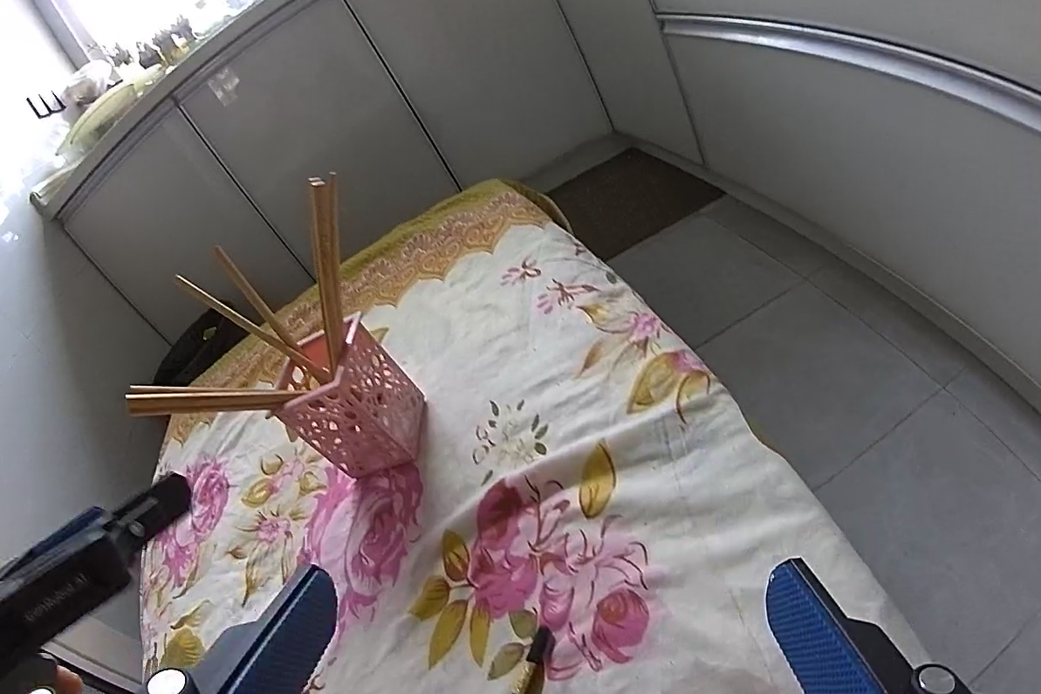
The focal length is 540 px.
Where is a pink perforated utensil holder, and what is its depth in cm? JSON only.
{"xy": [361, 420], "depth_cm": 37.1}
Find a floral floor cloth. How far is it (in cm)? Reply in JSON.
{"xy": [589, 487], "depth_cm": 32.9}
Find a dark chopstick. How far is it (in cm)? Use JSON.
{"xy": [541, 636], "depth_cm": 27.7}
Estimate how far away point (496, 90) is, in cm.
102.5
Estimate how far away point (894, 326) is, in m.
0.66
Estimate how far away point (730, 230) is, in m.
0.92
